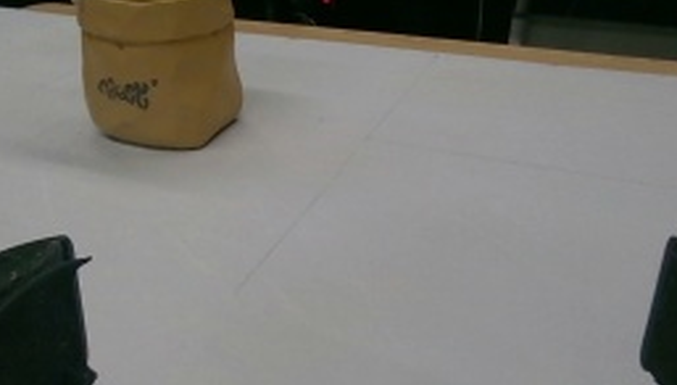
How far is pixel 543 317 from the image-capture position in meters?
0.195

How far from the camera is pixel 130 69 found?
11.10 inches

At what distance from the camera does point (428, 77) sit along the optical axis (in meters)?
0.389

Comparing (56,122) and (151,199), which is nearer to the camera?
(151,199)

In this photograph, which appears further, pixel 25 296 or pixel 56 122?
pixel 56 122

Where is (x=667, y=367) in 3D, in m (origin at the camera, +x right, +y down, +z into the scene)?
(0.048, 0.026, 0.083)

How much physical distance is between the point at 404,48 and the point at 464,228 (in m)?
0.267

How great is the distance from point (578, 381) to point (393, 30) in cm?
173.7

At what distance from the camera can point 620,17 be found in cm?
154.6

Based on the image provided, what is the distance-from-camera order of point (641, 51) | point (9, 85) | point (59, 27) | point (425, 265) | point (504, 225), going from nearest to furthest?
point (425, 265) → point (504, 225) → point (9, 85) → point (59, 27) → point (641, 51)

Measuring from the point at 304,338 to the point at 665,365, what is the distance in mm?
122

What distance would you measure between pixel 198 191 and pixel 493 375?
0.158 m

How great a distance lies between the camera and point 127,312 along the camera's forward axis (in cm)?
19.9

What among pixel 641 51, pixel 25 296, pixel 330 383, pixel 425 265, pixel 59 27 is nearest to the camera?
pixel 25 296

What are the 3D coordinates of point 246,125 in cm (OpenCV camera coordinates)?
(-5.3, -3.8, 33.0)

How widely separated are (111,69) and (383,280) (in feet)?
0.580

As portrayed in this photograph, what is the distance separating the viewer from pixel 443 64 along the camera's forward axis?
1.350ft

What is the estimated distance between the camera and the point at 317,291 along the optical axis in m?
0.208

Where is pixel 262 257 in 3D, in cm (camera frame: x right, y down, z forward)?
(-3.1, 2.6, 22.6)

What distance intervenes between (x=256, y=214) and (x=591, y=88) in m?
0.237

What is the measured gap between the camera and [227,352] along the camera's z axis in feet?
0.598

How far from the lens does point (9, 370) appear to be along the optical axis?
0.211ft
